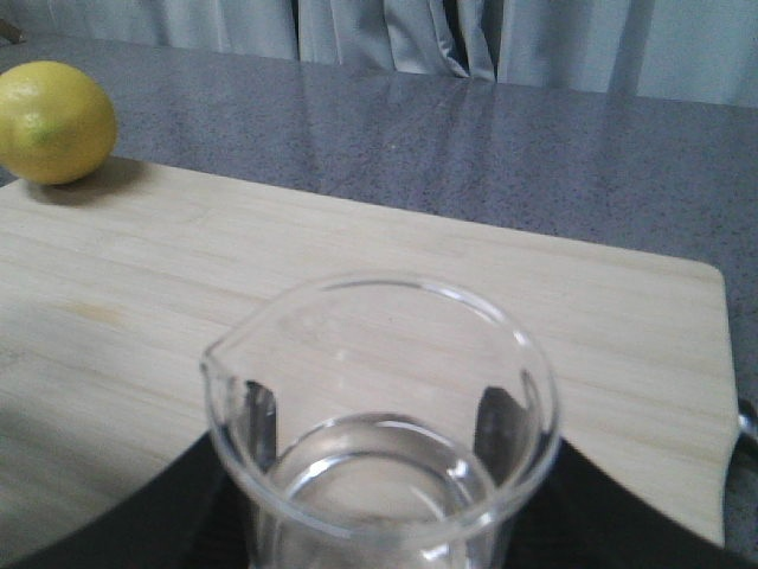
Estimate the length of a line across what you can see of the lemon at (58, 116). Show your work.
Actual size ≈ 6.4 cm
Endpoints: (58, 62), (58, 183)
Size in the image = 183 - 62 = 121 px
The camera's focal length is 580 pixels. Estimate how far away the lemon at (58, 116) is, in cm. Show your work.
Distance from the camera = focal length * actual size / size in the image = 580 * 6.4 / 121 = 30.7 cm
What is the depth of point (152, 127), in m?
0.481
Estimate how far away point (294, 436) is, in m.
0.098
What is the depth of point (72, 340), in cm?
21.9
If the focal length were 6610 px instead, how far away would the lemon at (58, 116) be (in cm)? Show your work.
Distance from the camera = focal length * actual size / size in the image = 6610 * 6.4 / 121 = 349.6 cm
